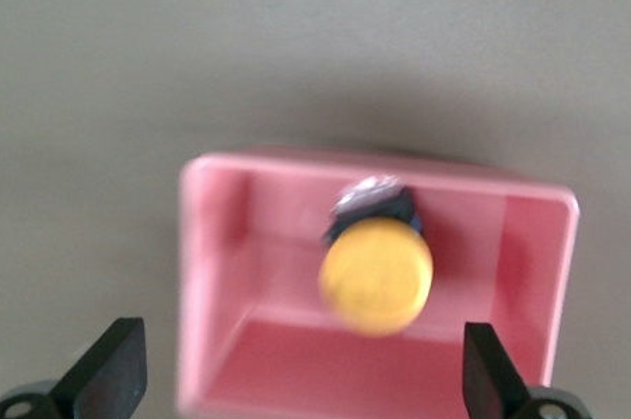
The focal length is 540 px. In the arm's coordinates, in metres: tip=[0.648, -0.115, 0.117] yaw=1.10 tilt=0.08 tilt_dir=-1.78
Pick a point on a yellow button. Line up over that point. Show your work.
Yellow button: at (377, 266)
Where the gripper would land: (321, 289)
Gap right in the image ≈ 0.020 m
Gap up in the image ≈ 0.010 m
Image right, in the arm's axes = (cos(yaw), sin(yaw)) = (cos(1.10), sin(1.10)) = (0.454, 0.891)
Image up, in the arm's axes = (-sin(yaw), cos(yaw)) = (-0.891, 0.454)
Move = gap right * image right + gap up * image up = 0.020 * (0.454, 0.891) + 0.010 * (-0.891, 0.454) = (0.000, 0.022) m
Goal = tip + move = (0.648, -0.115) + (0.000, 0.022) = (0.648, -0.093) m
Distance to move = sqrt(0.000^2 + 0.022^2) = 0.022 m
Lined up to begin with (within 0.02 m)? 0.022 >= 0.02, so no
